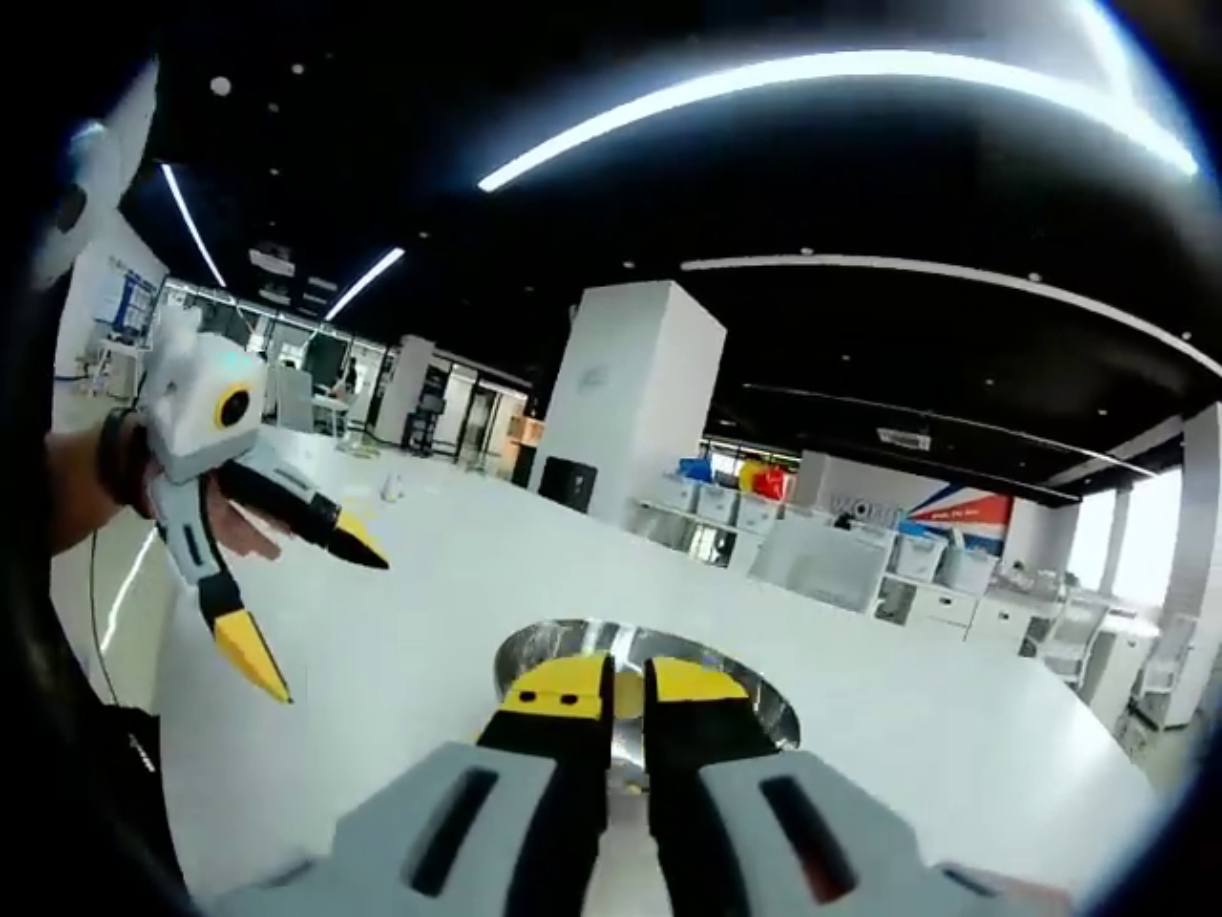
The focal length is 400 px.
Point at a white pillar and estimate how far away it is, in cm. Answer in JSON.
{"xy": [642, 354], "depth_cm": 302.2}
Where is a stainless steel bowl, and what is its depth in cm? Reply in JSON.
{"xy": [545, 640], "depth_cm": 27.8}
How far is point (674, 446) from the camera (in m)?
3.349
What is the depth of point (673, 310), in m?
3.041
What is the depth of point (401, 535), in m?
0.631
